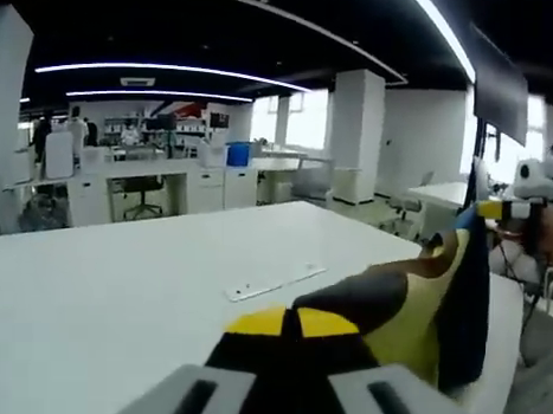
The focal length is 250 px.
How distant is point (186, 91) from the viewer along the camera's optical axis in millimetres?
6085

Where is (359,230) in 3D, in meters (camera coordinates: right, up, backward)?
(0.350, -0.099, -1.014)

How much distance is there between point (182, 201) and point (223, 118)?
3.548 m

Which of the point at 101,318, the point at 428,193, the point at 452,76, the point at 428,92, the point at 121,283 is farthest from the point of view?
the point at 428,92

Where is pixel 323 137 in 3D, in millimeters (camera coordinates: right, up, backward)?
(1125, 1658, -5738)

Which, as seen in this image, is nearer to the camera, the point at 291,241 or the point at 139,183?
the point at 291,241

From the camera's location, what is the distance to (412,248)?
834 millimetres

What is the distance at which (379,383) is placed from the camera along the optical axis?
5.4 cm

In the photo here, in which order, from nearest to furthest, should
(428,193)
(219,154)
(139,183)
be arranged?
(428,193)
(219,154)
(139,183)

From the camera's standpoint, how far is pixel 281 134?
254.21 inches

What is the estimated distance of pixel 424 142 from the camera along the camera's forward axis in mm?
4473

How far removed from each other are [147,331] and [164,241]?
1.392 ft

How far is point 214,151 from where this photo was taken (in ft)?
8.422

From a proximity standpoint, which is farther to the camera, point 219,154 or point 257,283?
point 219,154

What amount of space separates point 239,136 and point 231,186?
432.7 centimetres

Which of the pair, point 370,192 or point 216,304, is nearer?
point 216,304

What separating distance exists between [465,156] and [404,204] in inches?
89.66

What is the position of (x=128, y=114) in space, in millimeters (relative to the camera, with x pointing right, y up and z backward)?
(-4113, 2521, -5655)

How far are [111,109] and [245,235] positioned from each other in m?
6.864

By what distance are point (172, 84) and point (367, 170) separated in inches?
219.18

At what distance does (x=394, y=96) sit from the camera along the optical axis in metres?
4.880

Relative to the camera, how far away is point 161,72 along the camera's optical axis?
5047mm

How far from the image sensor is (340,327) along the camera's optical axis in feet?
0.308
